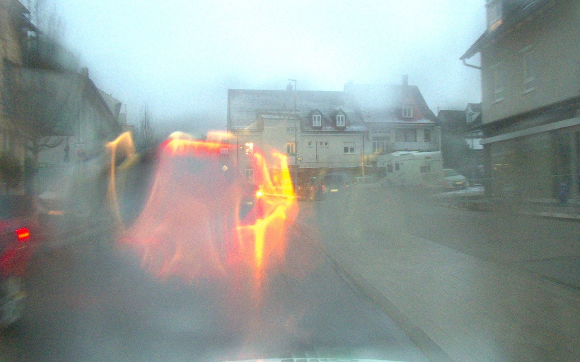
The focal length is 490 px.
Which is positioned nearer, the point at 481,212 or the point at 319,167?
the point at 481,212

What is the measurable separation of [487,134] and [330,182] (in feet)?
43.7

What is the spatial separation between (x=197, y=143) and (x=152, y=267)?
185 feet

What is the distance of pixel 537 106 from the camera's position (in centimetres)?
1845

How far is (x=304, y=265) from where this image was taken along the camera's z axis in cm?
889

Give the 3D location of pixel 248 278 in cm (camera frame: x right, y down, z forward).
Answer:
(-73, 153, 776)

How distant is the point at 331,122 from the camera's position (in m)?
58.1

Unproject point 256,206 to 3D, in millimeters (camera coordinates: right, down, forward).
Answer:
(-1833, 1295, 23325)

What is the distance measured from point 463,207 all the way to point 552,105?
7.53 metres

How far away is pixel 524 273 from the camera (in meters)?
7.55

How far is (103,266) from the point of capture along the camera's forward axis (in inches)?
345

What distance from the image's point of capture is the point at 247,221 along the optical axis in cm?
2320

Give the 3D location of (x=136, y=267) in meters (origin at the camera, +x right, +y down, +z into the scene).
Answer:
(-2.84, 1.54, 8.77)

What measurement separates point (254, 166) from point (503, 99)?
122ft

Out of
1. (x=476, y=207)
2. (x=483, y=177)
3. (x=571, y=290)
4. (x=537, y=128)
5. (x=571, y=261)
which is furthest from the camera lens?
(x=476, y=207)

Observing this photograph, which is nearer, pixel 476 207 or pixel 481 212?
pixel 481 212

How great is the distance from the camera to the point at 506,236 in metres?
11.6

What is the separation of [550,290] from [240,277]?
448cm

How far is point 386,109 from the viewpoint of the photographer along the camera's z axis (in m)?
61.8

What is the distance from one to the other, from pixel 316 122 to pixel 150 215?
29240 mm

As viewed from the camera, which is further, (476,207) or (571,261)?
(476,207)

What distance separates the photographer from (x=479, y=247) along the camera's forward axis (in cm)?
1018

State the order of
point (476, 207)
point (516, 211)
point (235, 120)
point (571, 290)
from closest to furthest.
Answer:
point (571, 290) → point (516, 211) → point (476, 207) → point (235, 120)
